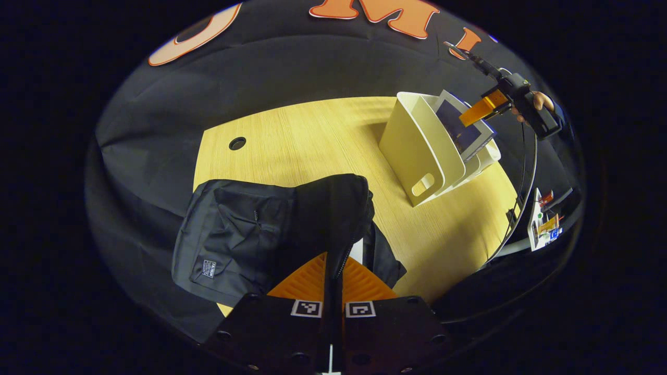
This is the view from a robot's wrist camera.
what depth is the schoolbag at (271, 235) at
11.5 in.
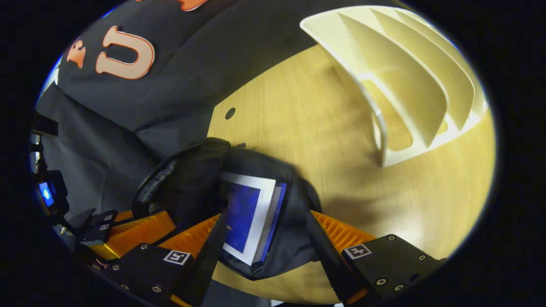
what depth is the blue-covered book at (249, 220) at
9.8 in.
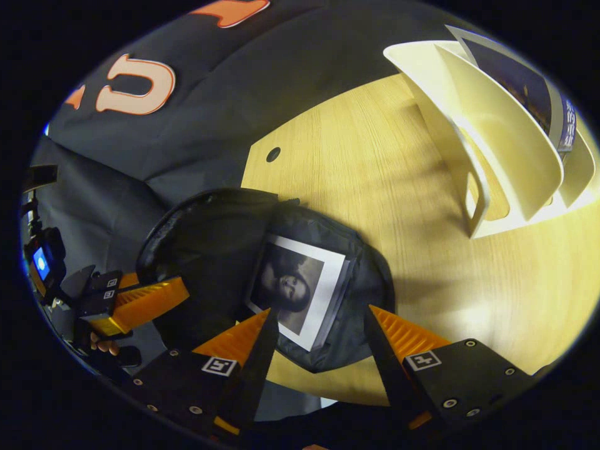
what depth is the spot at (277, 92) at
16.7 in.
